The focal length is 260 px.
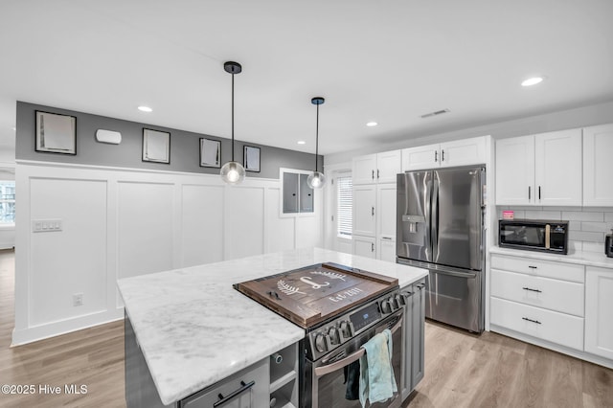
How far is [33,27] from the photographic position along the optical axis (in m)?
1.46

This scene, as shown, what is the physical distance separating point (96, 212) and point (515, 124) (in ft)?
16.6

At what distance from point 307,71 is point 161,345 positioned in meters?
1.91

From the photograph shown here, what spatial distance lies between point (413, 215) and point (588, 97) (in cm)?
192

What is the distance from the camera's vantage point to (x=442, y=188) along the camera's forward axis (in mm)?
3018

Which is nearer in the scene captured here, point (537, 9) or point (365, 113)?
point (537, 9)

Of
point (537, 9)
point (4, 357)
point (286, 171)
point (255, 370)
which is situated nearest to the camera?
point (255, 370)

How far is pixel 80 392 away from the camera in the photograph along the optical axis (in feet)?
6.52

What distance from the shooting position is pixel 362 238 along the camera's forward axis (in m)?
4.07

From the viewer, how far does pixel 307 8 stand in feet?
4.31

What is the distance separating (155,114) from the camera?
2.94m

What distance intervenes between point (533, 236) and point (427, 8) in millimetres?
2656

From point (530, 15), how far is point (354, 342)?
195 centimetres

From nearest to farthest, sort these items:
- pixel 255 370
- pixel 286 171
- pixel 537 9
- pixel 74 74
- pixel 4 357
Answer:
pixel 255 370
pixel 537 9
pixel 74 74
pixel 4 357
pixel 286 171

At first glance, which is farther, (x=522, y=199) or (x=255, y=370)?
(x=522, y=199)

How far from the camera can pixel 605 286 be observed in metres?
2.23

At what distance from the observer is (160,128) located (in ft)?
11.2

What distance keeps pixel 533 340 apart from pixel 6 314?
6122 mm

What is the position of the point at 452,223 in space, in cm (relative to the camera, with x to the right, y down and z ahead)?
(168, 23, 294)

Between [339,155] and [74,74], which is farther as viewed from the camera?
[339,155]

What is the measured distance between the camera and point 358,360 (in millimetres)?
1377

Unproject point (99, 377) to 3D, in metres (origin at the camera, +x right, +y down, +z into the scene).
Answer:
(-1.74, 1.46, 2.15)

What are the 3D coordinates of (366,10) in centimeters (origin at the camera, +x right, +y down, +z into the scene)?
(31, -100, 132)
